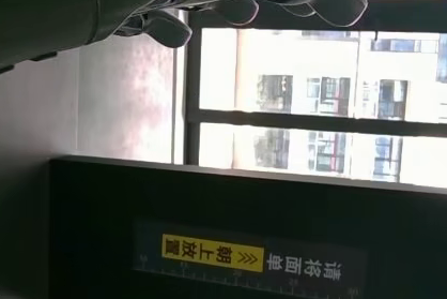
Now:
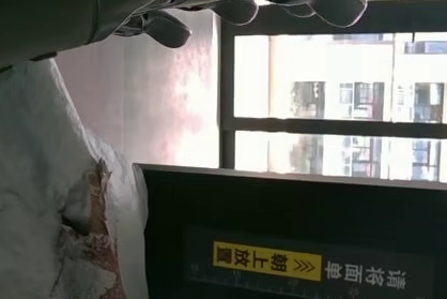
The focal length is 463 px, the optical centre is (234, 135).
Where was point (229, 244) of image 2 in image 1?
[177, 237]
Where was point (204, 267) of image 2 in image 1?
[153, 258]
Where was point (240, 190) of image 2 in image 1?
[190, 185]
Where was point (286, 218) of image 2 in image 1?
[232, 212]
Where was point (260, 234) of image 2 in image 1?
[207, 227]
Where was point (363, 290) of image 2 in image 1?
[301, 281]
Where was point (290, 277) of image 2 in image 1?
[234, 268]
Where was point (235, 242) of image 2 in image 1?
[183, 235]
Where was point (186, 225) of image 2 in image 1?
[137, 218]
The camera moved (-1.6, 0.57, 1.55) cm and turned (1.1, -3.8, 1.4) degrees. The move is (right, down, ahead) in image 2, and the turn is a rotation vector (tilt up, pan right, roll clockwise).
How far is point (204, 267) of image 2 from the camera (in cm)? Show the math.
Same point in image 1: (153, 258)
Lens distortion: small
Without the rotation = (153, 258) rotated by (-1.1, 3.8, -1.4) degrees = (187, 268)
Disparity in x = 187 - 204 = -17 px
Pixels from centre = 187 - 234 = -47 px
Depth = (focal length * move right - pixels from centre * move ahead) / disparity = (463 * (-1.6) - (-47) * 1.55) / (-17) = (-740.8 - (-72.85)) / (-17) = -667.95 / (-17) = 39.3 cm
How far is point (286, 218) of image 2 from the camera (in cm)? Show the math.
Same point in image 1: (232, 212)
Lens distortion: small
Without the rotation = (232, 212) rotated by (-1.1, 3.8, -1.4) degrees = (265, 221)
Disparity in x = 265 - 286 = -21 px
Pixels from centre = 265 - 234 = 31 px
Depth = (focal length * move right - pixels from centre * move ahead) / disparity = (463 * (-1.6) - 31 * 1.55) / (-21) = (-740.8 - 48.05) / (-21) = -788.85 / (-21) = 37.6 cm
